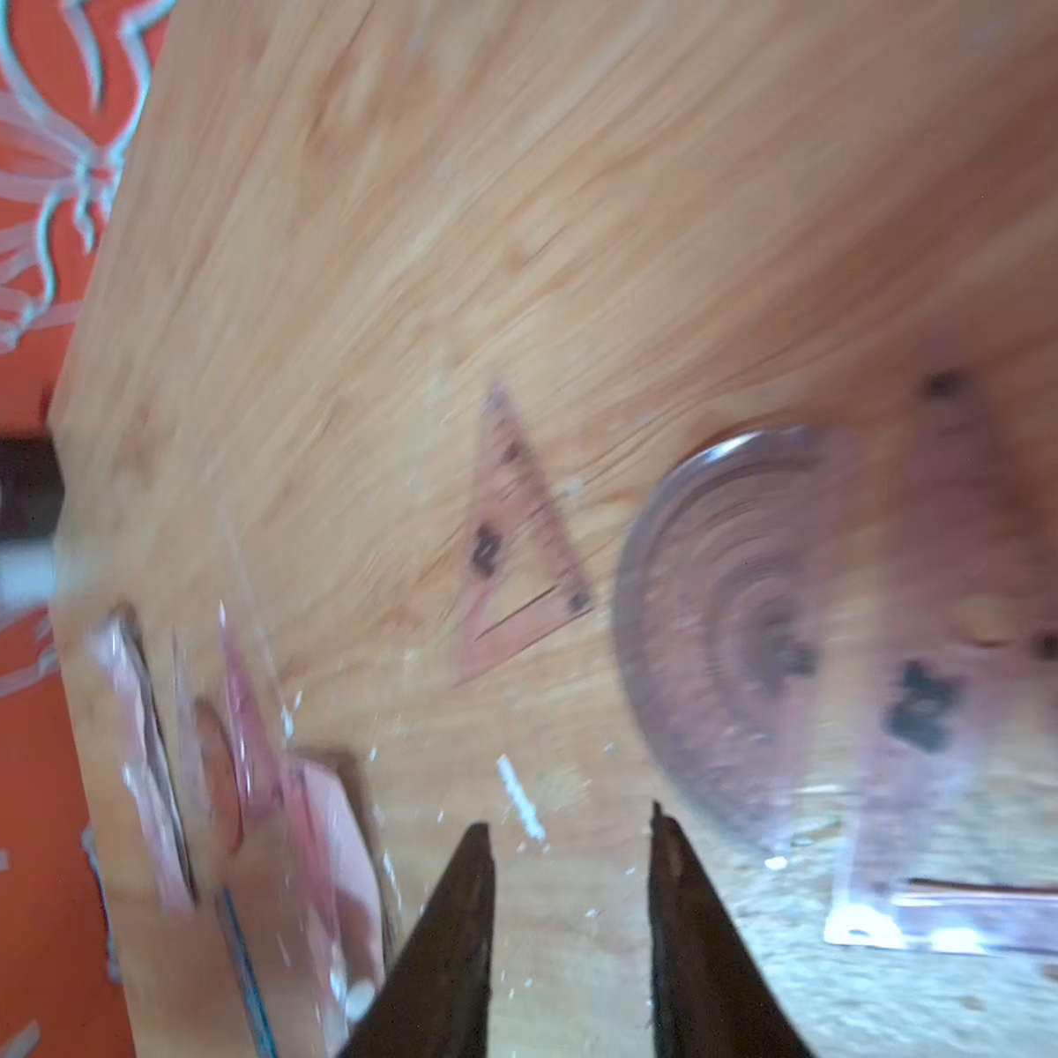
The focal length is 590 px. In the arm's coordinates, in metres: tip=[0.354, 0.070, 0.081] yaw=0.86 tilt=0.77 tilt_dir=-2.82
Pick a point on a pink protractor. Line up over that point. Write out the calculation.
Pink protractor: pixel (718, 632)
Going straight down, the gripper lands at: (756, 712)
Offset right in the image ≈ -0.011 m
Offset up in the image ≈ 0.017 m
Image right, in the arm's axes = (cos(yaw), sin(yaw)) = (cos(0.86), sin(0.86)) = (0.652, 0.758)
Image up, in the arm's axes = (-sin(yaw), cos(yaw)) = (-0.758, 0.652)
Move = offset right * image right + offset up * image up = -0.011 * (0.652, 0.758) + 0.017 * (-0.758, 0.652) = (-0.020, 0.003) m
New position = tip + move = (0.354, 0.070) + (-0.020, 0.003) = (0.334, 0.073) m
Length of the move = sqrt((-0.020)^2 + 0.003^2) = 0.02022 m
Lined up before the move (within 0.02 m)? 0.02022 >= 0.02, so no
